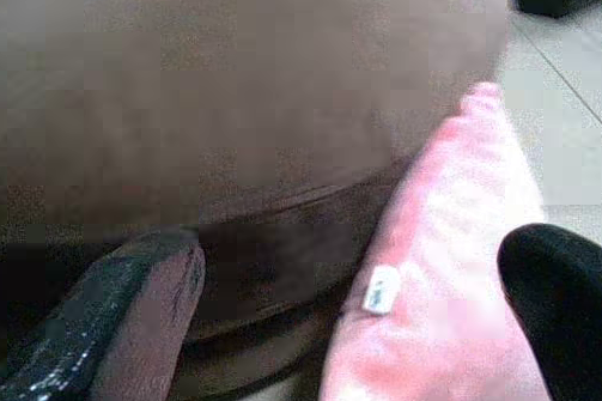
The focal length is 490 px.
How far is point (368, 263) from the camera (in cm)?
36.9
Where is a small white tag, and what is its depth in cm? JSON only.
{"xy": [382, 289], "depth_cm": 33.4}
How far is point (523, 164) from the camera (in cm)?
42.2
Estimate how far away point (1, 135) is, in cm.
30.8
